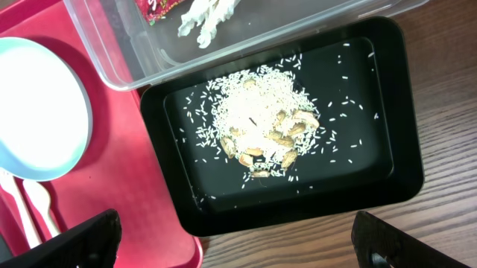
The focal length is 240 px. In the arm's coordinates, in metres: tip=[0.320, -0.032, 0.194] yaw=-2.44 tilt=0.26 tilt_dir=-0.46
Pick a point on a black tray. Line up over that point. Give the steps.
Black tray: pixel (341, 186)
Where the gripper would land: (254, 132)
Error right in the picture: about 0.105 m
Error up in the picture: about -0.065 m
Picture right, in the arm's axes = (cos(yaw), sin(yaw)) = (cos(-2.44), sin(-2.44)) = (-0.764, -0.645)
Picture up, in the arm's axes = (-sin(yaw), cos(yaw)) = (0.645, -0.764)
Move = error right * picture right + error up * picture up = 0.105 * (-0.764, -0.645) + (-0.065) * (0.645, -0.764) = (-0.122, -0.018) m
New position = tip + move = (0.320, -0.032) + (-0.122, -0.018) = (0.198, -0.050) m
Distance to move = sqrt((-0.122)^2 + (-0.018)^2) = 0.123 m
Lined up before moving (within 0.02 m)? 0.123 >= 0.02, so no
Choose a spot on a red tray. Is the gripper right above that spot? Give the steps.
Red tray: pixel (115, 181)
Where the gripper would land: (254, 132)
Error right in the picture: about -0.191 m
Error up in the picture: about -0.076 m
Picture right, in the arm's axes = (cos(yaw), sin(yaw)) = (cos(-2.44), sin(-2.44)) = (-0.764, -0.645)
Picture up, in the arm's axes = (-sin(yaw), cos(yaw)) = (0.645, -0.764)
Move = error right * picture right + error up * picture up = -0.191 * (-0.764, -0.645) + (-0.076) * (0.645, -0.764) = (0.097, 0.181) m
New position = tip + move = (0.320, -0.032) + (0.097, 0.181) = (0.417, 0.149) m
Distance to move = sqrt(0.097^2 + 0.181^2) = 0.205 m
Lined up (within 0.02 m)? 0.205 >= 0.02, so no
